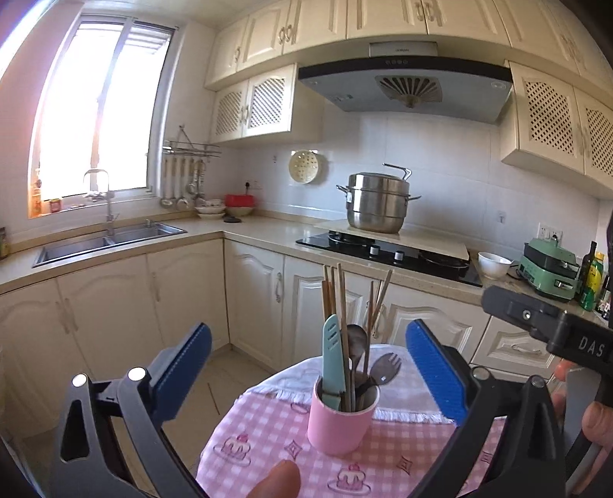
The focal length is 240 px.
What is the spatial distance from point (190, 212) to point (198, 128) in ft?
2.019

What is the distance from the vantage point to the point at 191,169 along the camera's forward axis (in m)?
1.477

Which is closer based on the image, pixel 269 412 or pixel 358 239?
pixel 269 412

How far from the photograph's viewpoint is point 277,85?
3.748 feet

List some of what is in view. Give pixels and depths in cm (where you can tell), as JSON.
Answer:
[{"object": "white bowl", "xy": [493, 265], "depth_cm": 67.7}, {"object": "pink checked cloth", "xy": [267, 434], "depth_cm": 26.1}, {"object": "sink", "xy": [108, 240]}, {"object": "black hob", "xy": [391, 254]}, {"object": "teal-handled utensil", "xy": [331, 360], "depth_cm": 26.5}, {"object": "dark spork", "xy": [386, 369], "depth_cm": 24.6}]

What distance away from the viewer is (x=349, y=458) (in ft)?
0.739

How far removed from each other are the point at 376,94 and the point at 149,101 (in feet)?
4.757

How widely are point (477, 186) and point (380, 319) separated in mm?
860

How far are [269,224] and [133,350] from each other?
40.39 inches

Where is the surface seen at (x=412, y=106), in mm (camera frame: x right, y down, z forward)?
(496, -679, 897)

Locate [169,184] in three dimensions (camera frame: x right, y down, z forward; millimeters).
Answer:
(-914, -440, 1366)

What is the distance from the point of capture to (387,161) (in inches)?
47.74

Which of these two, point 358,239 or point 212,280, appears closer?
point 358,239

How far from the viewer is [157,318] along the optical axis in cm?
90.7

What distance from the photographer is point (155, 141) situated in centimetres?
125.1

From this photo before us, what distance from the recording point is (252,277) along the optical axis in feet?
3.672

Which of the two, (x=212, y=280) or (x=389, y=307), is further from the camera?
(x=212, y=280)

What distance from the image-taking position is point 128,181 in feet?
3.920
